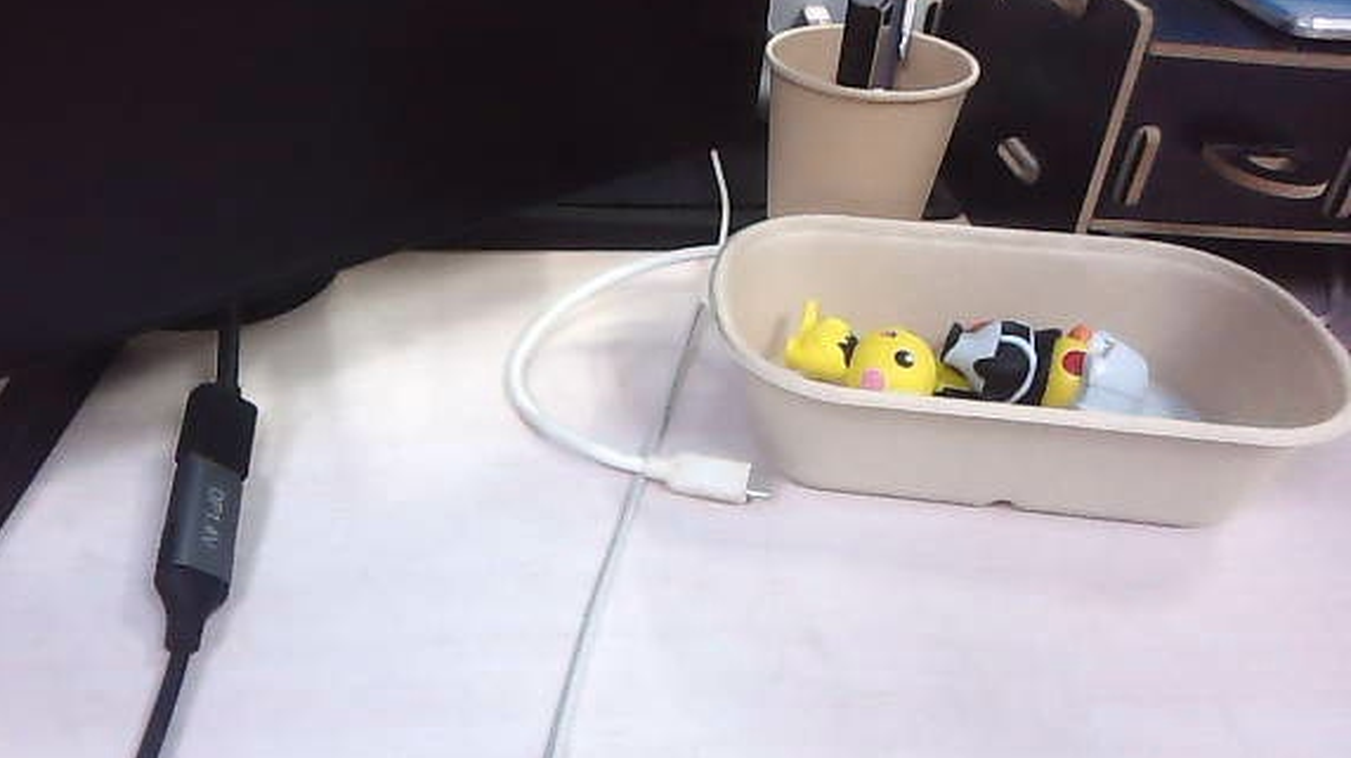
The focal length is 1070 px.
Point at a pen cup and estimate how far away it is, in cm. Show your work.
Position in the image: (849, 149)
Endpoints: (772, 121), (954, 124)
Size in pixels = sqrt((954 - 772)^2 + (124 - 121)^2) = 182 px
True size ≈ 6.3 cm
Distance from the camera = focal length * true size / size in pixels = 1070 * 6.3 / 182 = 37.0 cm
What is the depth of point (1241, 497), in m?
0.310
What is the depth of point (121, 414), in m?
0.351
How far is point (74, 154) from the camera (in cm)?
27.4
